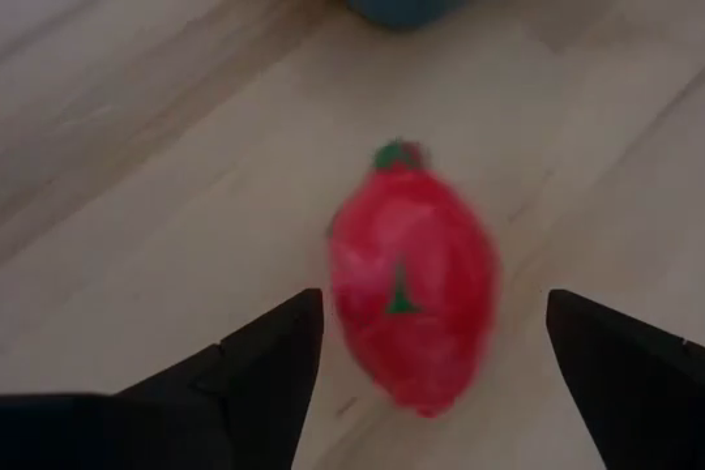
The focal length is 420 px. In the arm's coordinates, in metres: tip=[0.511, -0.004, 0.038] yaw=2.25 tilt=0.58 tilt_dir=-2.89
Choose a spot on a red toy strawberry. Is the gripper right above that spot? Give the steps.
Red toy strawberry: pixel (411, 253)
Spot straight below the gripper: (437, 312)
Error right in the image ≈ -0.009 m
Error up in the image ≈ 0.015 m
Image right, in the arm's axes = (cos(yaw), sin(yaw)) = (cos(2.25), sin(2.25)) = (-0.628, 0.778)
Image up, in the arm's axes = (-sin(yaw), cos(yaw)) = (-0.778, -0.628)
Move = error right * image right + error up * image up = -0.009 * (-0.628, 0.778) + 0.015 * (-0.778, -0.628) = (-0.006, -0.016) m
Target = tip + move = (0.511, -0.004) + (-0.006, -0.016) = (0.505, -0.020) m
Distance to move = sqrt((-0.006)^2 + (-0.016)^2) = 0.017 m
Lined up (within 0.02 m)? 0.017 < 0.02, so yes
